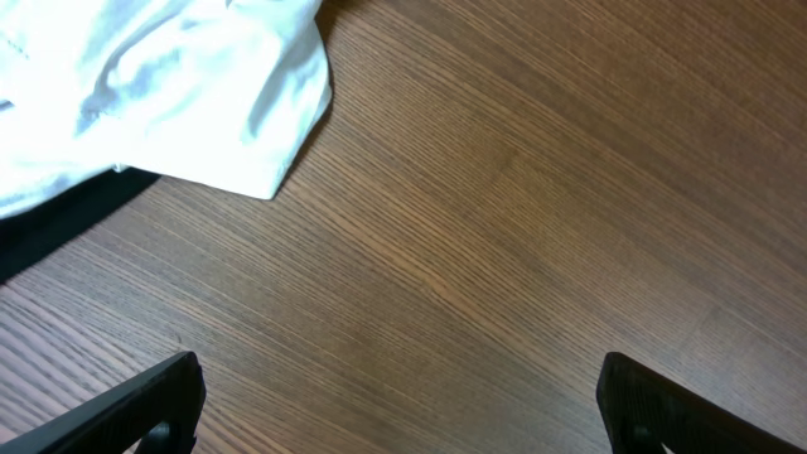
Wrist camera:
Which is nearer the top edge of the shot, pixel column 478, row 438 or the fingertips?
The fingertips
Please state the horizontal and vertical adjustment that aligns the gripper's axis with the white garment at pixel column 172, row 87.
Left by 0.109 meters, then up by 0.047 meters
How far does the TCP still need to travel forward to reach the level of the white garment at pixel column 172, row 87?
0.130 meters
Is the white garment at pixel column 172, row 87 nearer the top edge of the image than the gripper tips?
Yes
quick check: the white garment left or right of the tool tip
Left
